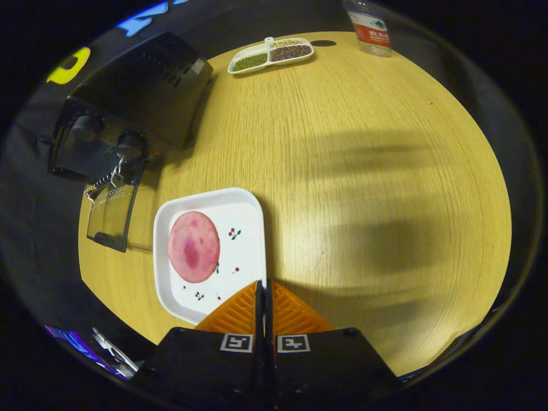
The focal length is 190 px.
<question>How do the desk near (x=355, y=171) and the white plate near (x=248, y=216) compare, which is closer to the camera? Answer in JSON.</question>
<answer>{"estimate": "desk"}</answer>
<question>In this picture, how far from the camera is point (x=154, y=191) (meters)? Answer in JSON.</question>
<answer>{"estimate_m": 0.250}</answer>
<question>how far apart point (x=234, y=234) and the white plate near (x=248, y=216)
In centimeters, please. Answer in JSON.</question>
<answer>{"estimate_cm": 2.4}</answer>
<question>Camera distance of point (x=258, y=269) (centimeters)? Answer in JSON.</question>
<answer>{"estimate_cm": 15.7}</answer>
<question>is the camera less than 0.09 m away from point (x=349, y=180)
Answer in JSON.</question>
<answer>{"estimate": false}</answer>
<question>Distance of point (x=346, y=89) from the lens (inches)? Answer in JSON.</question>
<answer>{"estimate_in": 6.6}</answer>
